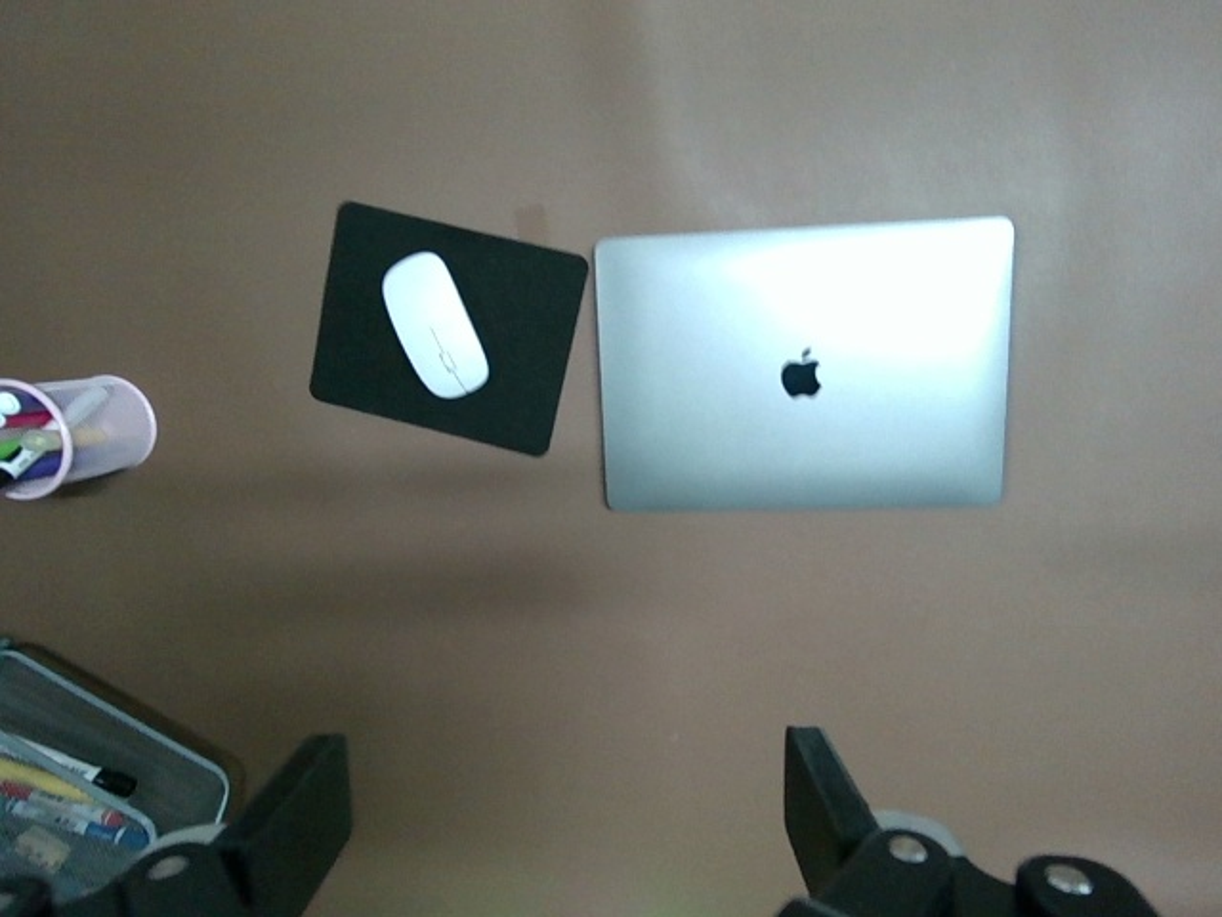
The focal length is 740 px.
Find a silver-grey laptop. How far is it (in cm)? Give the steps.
Location: (821, 363)
Edge pixels: (600, 370), (1006, 360)
Size in the image = sqrt((1006 - 600)^2 + (370 - 360)^2) = 406 px
Physical size: about 30.3 cm
Distance = focal length * physical size / size in the image = 740 * 30.3 / 406 = 55.2 cm
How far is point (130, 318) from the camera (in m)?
0.620
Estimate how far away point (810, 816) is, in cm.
12.8
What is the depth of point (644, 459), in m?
0.586
